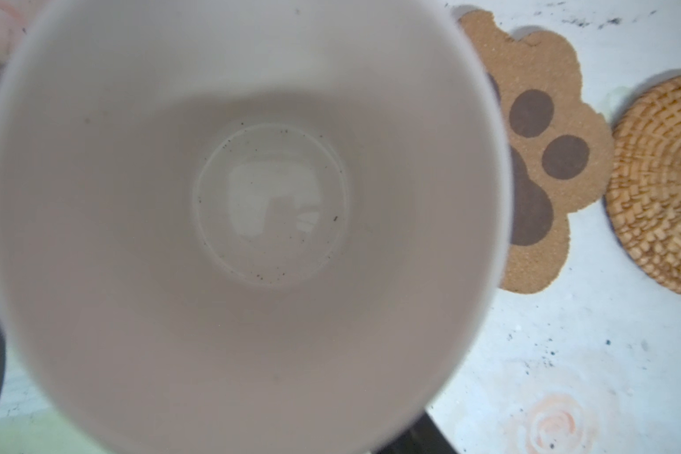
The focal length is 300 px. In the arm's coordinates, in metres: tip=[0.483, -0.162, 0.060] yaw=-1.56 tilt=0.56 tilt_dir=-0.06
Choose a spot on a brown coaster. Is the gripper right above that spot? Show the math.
Brown coaster: pixel (561, 138)
Where the gripper would land: (292, 321)
Offset right in the image ≈ 0.132 m
Offset up in the image ≈ 0.082 m
Image right, in the arm's axes = (cos(yaw), sin(yaw)) = (cos(-1.56), sin(-1.56)) = (0.011, -1.000)
Image up, in the arm's axes = (-sin(yaw), cos(yaw)) = (1.000, 0.011)
Move = offset right × image right + offset up × image up = 0.132 × (0.011, -1.000) + 0.082 × (1.000, 0.011) = (0.083, -0.131) m
Target = tip + move = (0.483, -0.162) + (0.083, -0.131) = (0.566, -0.293) m
Length of the move = √(0.083² + (-0.131)²) = 0.155 m
Lined up (within 0.02 m)? 0.155 ≥ 0.02, so no
